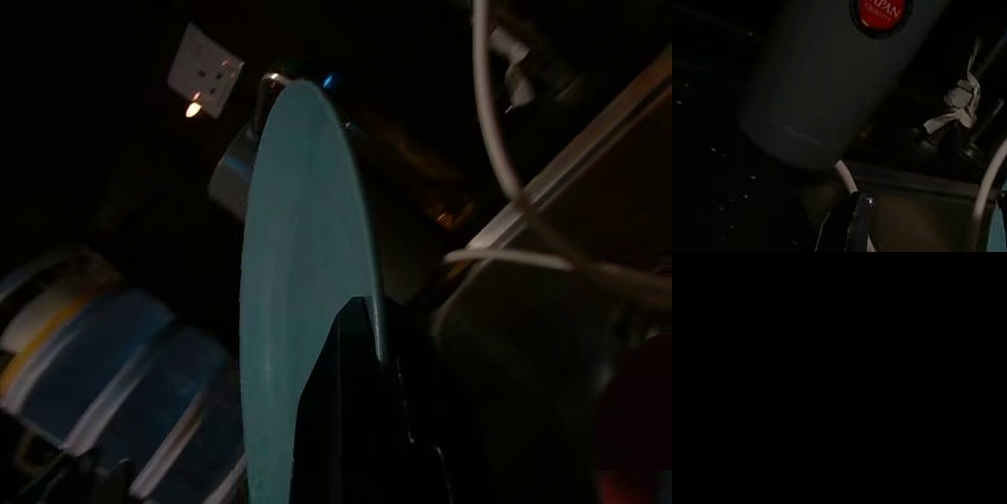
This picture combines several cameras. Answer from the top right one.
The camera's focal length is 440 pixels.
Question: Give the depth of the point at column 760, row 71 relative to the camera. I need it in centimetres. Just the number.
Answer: 40.5

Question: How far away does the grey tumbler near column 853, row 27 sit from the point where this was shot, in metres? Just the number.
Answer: 0.356

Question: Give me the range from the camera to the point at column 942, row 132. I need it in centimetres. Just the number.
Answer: 60.9

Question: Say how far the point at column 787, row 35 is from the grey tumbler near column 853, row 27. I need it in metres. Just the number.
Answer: 0.060

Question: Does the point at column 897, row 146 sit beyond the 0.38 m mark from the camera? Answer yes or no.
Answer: yes

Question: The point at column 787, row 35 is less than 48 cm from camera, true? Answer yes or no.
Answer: yes

